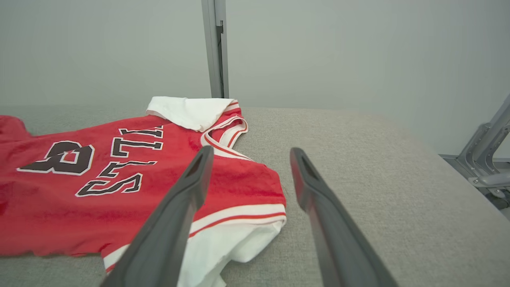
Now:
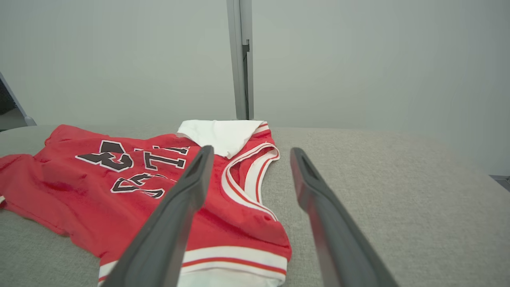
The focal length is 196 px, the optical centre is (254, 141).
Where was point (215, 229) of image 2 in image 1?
hidden
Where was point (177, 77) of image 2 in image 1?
[150, 58]
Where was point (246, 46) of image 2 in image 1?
[220, 27]
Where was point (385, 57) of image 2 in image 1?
[352, 41]
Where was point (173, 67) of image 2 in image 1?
[145, 47]
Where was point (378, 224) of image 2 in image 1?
[328, 183]
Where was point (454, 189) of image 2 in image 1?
[397, 155]
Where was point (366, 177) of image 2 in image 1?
[323, 147]
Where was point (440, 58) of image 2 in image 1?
[402, 43]
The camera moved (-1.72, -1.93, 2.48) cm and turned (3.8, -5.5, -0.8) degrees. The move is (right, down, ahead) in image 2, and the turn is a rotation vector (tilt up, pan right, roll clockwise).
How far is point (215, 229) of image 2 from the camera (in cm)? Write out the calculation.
Same point in image 1: hidden, so can't triangulate
Depth ≈ 18.3 cm
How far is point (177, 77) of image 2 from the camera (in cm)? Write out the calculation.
Same point in image 1: (150, 58)
Lens distortion: small
Without the rotation = (150, 58) rotated by (-3.8, 5.5, 0.8) degrees = (176, 75)
Parallax in y = 75 - 77 = -2 px, too small to triangulate
Depth ≈ 65.3 cm
